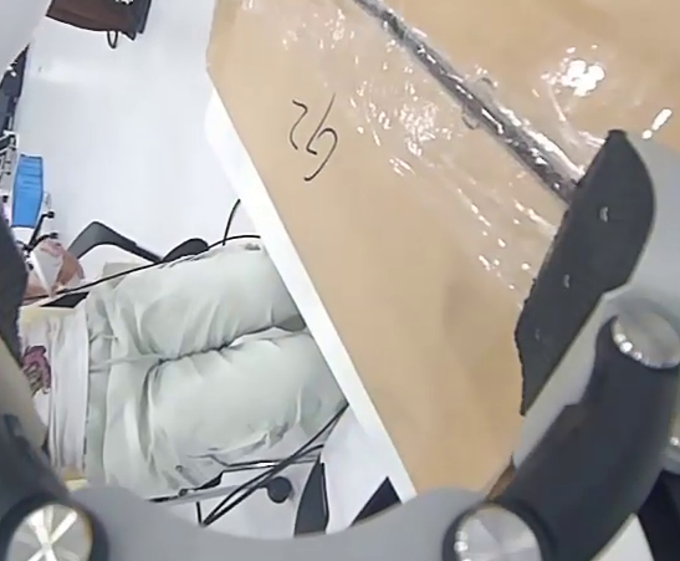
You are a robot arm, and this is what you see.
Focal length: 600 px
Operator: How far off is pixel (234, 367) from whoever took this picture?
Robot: 98 centimetres
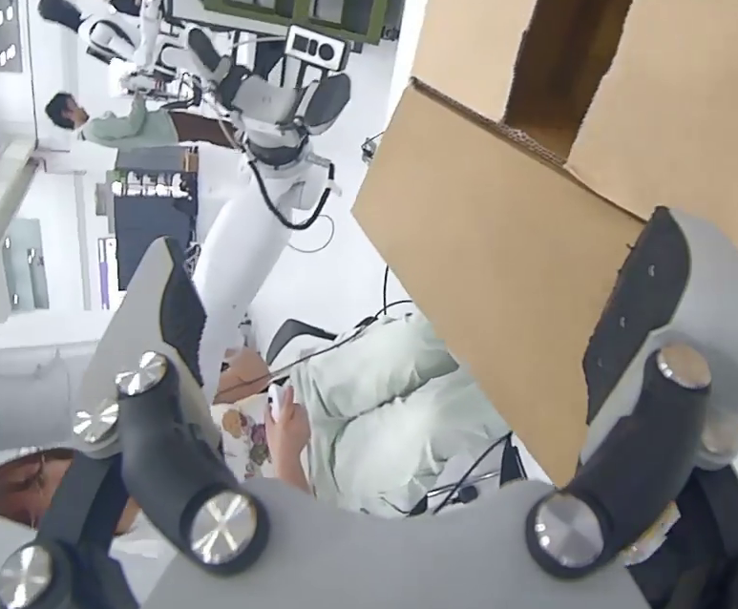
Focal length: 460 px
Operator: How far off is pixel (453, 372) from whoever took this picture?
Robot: 92 centimetres
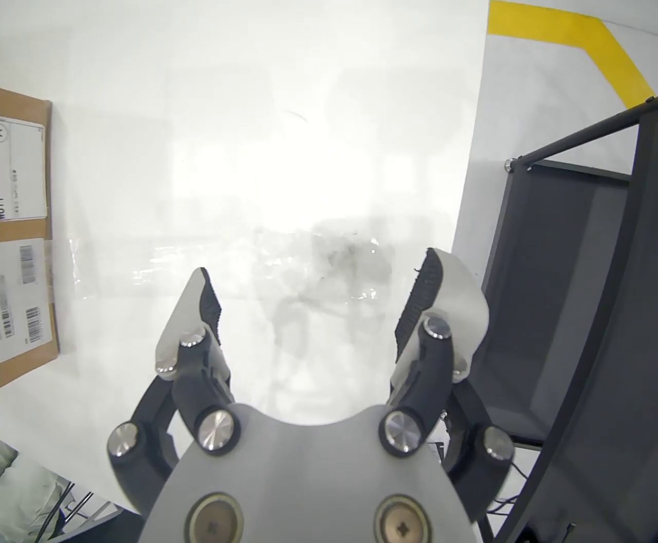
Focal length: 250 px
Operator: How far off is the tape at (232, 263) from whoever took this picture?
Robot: 17 centimetres
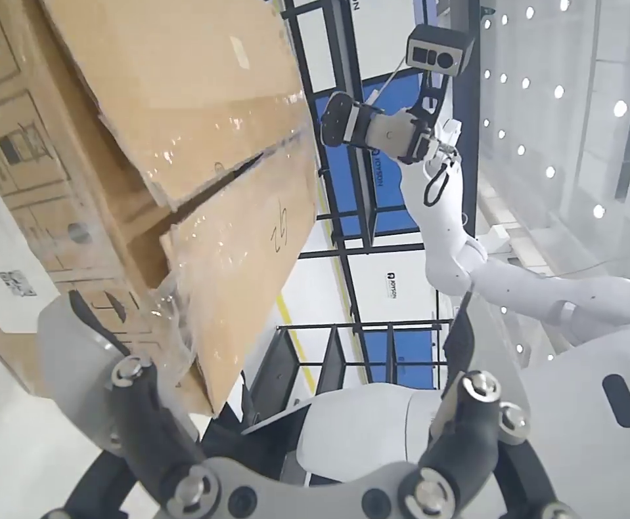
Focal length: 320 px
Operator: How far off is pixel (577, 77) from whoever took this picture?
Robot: 405 centimetres
